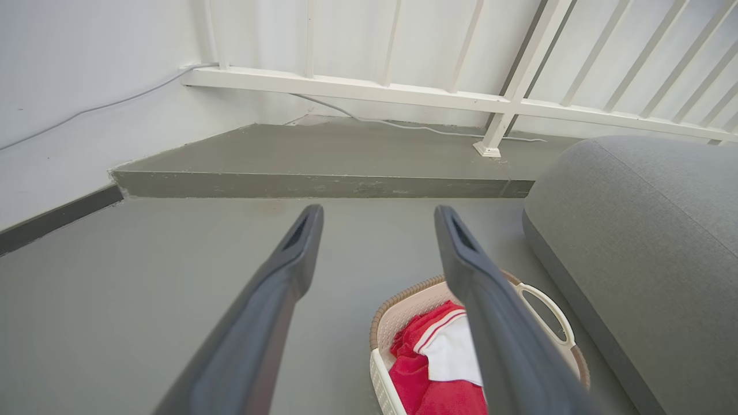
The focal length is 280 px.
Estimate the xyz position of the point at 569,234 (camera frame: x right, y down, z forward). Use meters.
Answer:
(0.392, 0.070, 0.534)

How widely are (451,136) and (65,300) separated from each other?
1.020m

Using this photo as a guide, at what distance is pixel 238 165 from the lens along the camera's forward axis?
665 mm

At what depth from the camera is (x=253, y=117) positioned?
809mm

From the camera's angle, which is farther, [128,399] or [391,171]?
[391,171]

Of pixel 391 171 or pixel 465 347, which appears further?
pixel 391 171

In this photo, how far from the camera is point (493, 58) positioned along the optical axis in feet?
2.630

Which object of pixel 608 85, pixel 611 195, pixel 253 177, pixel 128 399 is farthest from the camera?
pixel 608 85

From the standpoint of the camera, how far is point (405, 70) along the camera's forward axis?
31.47 inches

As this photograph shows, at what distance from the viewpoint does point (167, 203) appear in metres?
0.639

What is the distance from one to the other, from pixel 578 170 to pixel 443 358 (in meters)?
0.435

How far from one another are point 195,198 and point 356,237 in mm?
393

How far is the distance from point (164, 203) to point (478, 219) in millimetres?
783

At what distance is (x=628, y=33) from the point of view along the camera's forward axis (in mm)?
761

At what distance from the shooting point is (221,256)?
567mm

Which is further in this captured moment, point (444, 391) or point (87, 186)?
point (87, 186)

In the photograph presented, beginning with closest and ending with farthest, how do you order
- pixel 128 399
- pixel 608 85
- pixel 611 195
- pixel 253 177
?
pixel 128 399 → pixel 611 195 → pixel 253 177 → pixel 608 85

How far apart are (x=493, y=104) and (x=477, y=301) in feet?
2.726

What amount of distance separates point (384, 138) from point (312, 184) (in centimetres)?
30.1

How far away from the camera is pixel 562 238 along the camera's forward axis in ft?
1.799

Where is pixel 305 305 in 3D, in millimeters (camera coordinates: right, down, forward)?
(-114, 199, 521)

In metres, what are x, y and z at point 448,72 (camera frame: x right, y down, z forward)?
(0.247, -0.385, 0.851)

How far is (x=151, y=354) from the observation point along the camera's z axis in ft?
1.377
